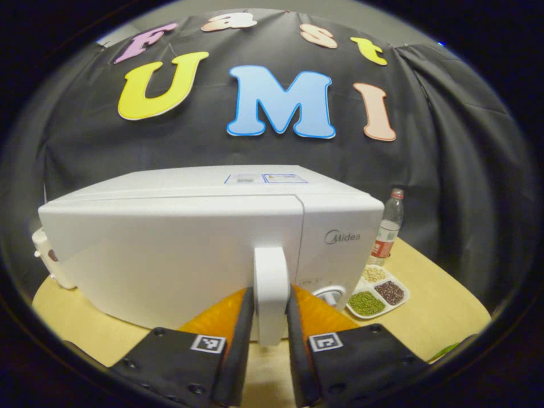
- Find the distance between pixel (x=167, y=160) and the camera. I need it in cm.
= 47.3
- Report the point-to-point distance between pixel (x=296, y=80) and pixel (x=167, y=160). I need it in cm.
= 52.3
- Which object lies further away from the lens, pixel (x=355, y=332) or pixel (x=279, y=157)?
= pixel (x=279, y=157)
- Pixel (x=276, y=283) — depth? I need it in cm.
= 10.7
